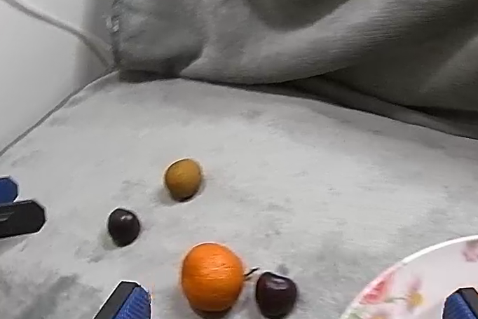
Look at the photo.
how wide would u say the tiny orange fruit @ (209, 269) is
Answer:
Approximately 1.3 in.
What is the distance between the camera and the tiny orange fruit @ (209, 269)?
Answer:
The tiny orange fruit @ (209, 269) sits about 8.6 in away.
